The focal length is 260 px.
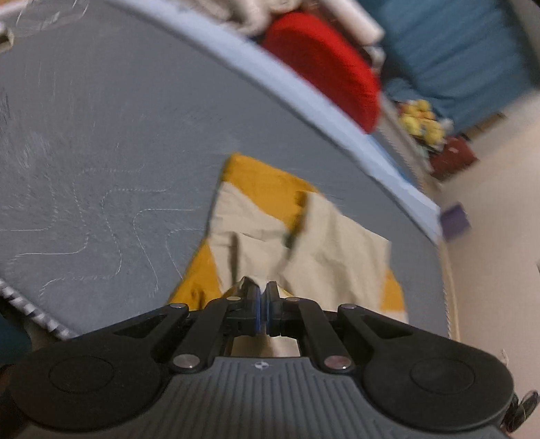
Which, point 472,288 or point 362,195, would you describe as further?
point 472,288

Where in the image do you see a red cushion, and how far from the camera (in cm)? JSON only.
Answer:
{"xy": [325, 62], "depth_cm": 79.6}

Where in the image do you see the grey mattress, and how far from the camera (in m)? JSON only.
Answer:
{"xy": [115, 131], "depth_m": 0.339}

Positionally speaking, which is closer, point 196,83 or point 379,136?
point 196,83

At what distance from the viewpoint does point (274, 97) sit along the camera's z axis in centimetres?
74.5

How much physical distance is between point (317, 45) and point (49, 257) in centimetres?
95.1

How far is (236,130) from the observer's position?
0.539m

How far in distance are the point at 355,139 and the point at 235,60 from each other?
543 mm

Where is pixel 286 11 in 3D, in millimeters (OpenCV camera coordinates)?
(66, -779, 725)

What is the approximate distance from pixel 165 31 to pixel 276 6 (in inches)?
16.76

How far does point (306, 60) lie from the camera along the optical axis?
0.809 m

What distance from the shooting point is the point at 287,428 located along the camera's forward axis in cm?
3.8

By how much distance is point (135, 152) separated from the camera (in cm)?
35.3

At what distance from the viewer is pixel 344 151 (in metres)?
0.903

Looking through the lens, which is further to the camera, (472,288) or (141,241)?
(472,288)

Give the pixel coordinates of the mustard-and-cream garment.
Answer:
[298,235]

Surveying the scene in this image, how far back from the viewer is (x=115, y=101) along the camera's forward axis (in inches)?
14.10

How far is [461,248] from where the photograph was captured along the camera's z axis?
1.477 m

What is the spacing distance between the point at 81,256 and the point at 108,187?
106 millimetres

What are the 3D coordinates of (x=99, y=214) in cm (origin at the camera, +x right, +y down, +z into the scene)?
(-22.1, -0.7, 27.9)
